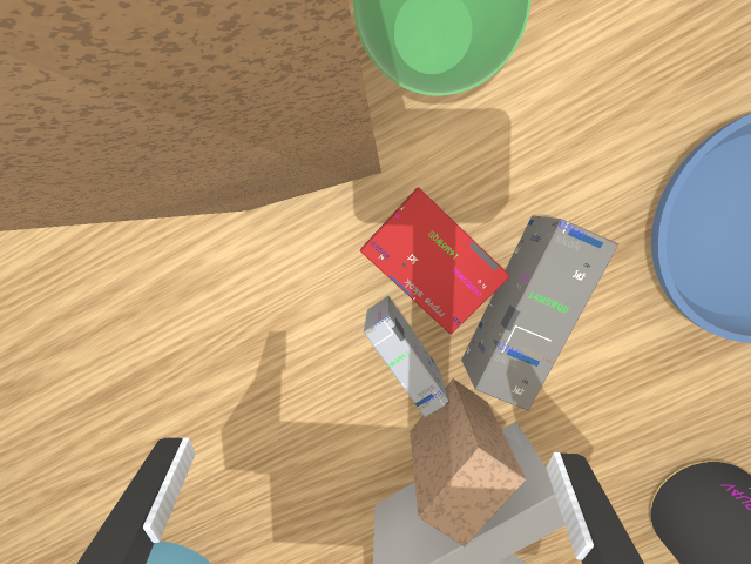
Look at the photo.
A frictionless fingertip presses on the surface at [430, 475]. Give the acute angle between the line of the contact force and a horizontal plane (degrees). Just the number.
0
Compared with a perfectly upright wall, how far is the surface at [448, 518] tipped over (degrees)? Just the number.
90
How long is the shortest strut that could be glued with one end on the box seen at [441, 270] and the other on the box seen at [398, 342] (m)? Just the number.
0.011
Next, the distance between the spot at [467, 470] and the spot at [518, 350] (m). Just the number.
0.067
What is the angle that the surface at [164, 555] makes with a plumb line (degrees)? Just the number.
0
